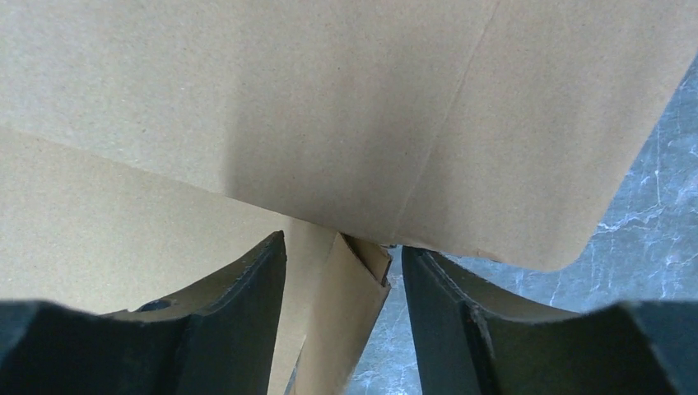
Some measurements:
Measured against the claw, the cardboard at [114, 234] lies left.
